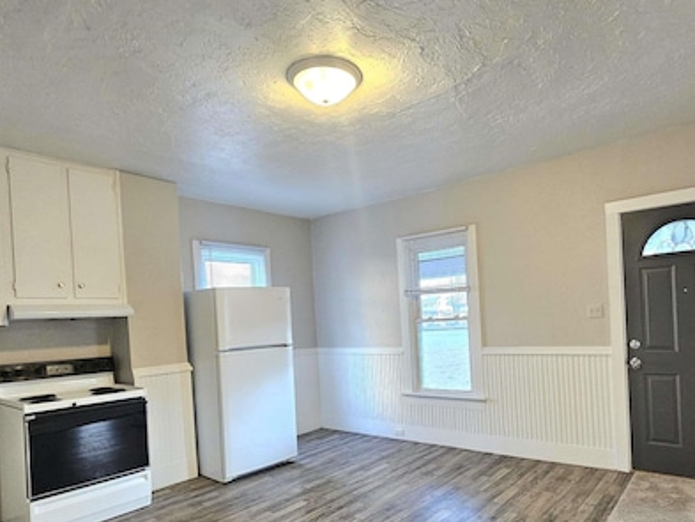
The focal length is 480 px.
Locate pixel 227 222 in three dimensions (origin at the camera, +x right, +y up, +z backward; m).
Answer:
(-1.19, 0.35, -5.06)

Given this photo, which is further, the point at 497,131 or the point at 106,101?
the point at 497,131

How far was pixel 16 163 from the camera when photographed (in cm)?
353

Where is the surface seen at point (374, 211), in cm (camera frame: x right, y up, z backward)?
(31, 49, -523)

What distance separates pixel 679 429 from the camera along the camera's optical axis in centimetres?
317

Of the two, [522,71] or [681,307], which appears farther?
[681,307]

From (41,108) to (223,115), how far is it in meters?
0.96

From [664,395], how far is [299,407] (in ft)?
11.9

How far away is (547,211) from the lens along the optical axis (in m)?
3.97

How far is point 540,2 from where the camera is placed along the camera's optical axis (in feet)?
6.74

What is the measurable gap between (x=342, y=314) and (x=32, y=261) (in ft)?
9.61

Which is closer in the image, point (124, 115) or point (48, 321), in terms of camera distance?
point (124, 115)

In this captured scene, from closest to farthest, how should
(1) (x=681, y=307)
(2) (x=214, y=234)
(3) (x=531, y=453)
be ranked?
(1) (x=681, y=307) < (3) (x=531, y=453) < (2) (x=214, y=234)

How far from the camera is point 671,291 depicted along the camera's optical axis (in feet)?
10.8

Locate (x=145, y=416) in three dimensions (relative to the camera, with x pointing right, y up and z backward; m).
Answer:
(-1.45, -1.15, -3.47)

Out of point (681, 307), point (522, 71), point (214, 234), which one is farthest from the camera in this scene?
point (214, 234)

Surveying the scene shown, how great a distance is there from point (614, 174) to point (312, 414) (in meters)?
3.95

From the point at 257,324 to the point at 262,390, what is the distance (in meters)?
0.57

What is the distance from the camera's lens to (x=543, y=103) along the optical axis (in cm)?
295

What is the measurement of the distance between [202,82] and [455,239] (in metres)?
2.70

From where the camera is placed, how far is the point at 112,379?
3.89 m

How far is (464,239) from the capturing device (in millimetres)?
4507

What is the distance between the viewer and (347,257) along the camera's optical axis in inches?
213
